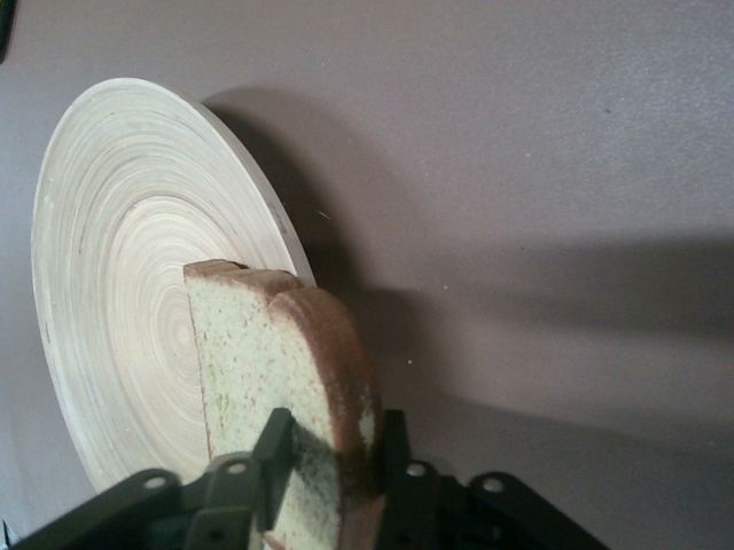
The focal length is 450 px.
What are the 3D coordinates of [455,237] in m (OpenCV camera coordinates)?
(0.033, -0.015, 0.173)

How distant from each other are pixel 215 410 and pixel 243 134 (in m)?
0.144

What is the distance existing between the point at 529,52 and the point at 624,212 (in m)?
0.062

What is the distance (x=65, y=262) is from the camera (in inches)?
12.64

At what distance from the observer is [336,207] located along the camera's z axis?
0.677 feet

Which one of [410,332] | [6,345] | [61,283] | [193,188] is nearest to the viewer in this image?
[410,332]

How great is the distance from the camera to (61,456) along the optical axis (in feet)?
1.644

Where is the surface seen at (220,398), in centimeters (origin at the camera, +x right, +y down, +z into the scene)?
(-7.1, 5.7, 20.9)

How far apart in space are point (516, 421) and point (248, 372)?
0.347 ft

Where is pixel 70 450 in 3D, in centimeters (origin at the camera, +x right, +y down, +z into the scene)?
(-32.8, 19.1, 48.2)

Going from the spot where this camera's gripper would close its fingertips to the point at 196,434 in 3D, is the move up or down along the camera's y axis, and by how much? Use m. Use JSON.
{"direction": "down", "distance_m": 0.043}

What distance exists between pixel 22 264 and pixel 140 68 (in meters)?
0.334

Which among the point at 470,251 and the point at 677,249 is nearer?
the point at 677,249

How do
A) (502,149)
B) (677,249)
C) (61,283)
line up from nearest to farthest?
(677,249)
(502,149)
(61,283)

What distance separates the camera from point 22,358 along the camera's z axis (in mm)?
540

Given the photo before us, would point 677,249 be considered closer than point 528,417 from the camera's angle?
Yes

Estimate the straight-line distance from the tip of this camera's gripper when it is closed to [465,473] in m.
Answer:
0.060

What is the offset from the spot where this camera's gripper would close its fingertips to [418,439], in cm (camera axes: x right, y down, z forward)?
(3.2, 1.3, 3.4)

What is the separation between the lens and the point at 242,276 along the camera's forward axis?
0.172 meters

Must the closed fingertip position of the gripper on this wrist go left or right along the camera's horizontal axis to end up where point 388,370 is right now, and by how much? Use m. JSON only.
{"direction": "right", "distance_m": 0.019}

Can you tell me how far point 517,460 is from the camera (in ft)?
0.562

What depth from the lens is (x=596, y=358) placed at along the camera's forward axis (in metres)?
0.149

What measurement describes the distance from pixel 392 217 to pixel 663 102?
10.0 centimetres

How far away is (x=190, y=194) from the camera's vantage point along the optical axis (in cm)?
23.7

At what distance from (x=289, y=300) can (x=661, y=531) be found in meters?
0.144

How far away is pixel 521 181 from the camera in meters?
0.155

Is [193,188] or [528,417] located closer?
[528,417]
